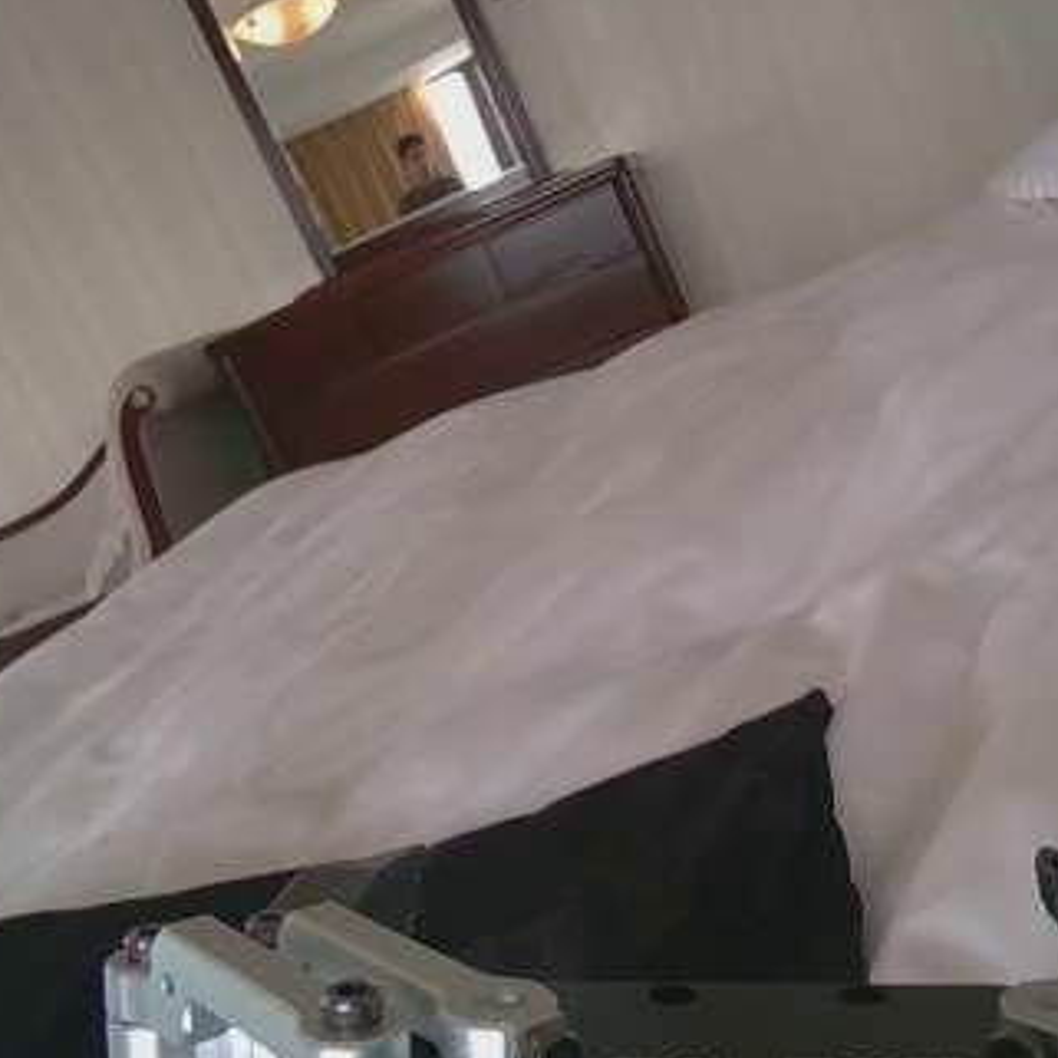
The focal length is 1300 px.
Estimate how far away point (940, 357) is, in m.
0.850
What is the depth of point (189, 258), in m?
3.662
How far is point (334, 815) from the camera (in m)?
0.574
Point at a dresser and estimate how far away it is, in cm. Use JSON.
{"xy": [509, 294], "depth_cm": 320.3}
